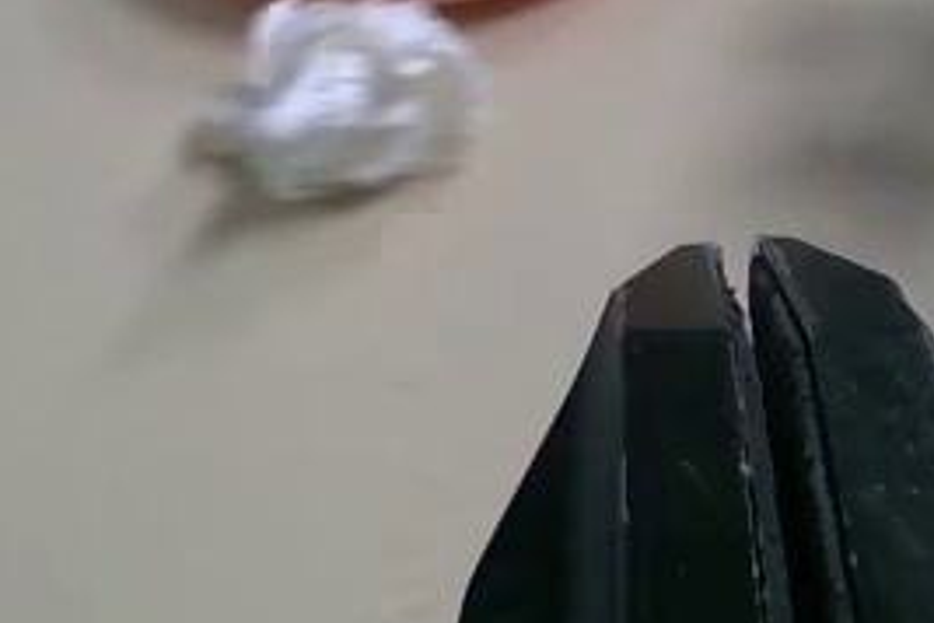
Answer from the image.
Prompt: open gripper how much for the white tissue near (x=362, y=96) (inches)?
Response: 2.6 inches.

Prompt: The white tissue near (x=362, y=96) is how far from the camera (inches)?
Response: 12.9 inches.

